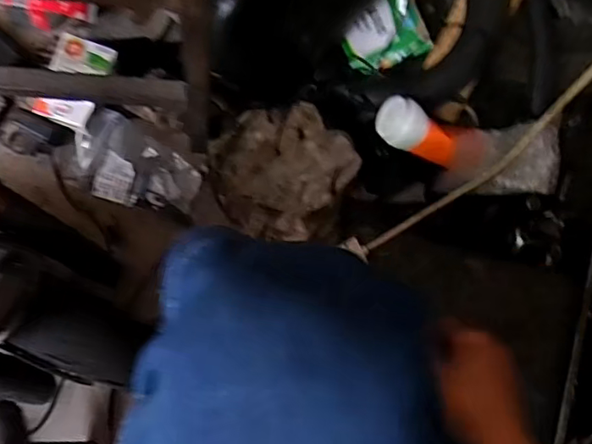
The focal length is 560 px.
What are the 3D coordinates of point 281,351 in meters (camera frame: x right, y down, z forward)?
(-0.005, 0.046, 0.199)

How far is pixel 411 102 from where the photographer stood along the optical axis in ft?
2.160

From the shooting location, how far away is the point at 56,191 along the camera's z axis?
0.678m

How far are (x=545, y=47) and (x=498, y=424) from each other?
0.497 meters

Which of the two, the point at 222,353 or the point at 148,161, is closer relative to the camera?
the point at 222,353

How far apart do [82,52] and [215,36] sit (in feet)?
0.691

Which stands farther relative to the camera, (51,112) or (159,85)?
(51,112)

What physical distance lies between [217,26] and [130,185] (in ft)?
0.759

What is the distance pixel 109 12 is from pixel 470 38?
1.499 ft

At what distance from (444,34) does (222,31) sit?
319mm

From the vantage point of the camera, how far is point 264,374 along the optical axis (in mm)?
197

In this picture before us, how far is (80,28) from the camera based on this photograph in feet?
2.306

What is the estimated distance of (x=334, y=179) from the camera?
688mm

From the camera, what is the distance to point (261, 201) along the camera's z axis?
696mm

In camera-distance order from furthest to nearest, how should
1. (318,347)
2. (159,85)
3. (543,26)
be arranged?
(543,26)
(159,85)
(318,347)

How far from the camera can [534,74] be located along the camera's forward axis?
0.739 meters

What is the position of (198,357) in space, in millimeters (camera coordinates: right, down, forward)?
(-37, 51, 208)

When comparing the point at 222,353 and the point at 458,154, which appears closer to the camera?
the point at 222,353

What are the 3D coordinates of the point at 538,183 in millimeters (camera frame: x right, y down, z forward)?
(301, -48, 713)

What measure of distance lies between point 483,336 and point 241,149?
36.4 centimetres

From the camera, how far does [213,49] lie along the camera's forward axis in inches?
22.04

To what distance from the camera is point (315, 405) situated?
0.649 ft

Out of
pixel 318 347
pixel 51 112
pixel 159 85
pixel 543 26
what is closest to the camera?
pixel 318 347
